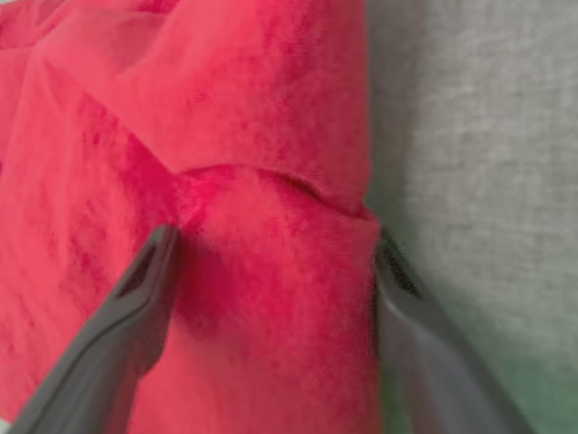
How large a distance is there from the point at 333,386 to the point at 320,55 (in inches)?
2.51

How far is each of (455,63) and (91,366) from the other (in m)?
0.085

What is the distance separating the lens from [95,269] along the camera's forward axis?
13.8cm

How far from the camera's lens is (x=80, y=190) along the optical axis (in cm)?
14.0

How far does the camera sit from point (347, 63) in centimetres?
8.5

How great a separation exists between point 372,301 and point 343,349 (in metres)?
0.011

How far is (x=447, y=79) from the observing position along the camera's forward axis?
89mm

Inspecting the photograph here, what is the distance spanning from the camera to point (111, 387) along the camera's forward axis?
6.7 centimetres

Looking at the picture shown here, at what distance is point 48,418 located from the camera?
6.0 cm

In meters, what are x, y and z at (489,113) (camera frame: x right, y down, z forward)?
(0.037, -0.019, 0.084)

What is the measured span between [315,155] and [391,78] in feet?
0.093

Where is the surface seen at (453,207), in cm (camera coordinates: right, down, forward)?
(3.2, -0.2, 8.9)

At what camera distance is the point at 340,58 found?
3.33 inches

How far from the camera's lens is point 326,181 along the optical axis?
86 millimetres

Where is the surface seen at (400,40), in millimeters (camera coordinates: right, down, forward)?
(24, -38, 96)

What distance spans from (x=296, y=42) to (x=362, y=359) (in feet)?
0.204

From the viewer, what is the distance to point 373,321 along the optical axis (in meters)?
0.091
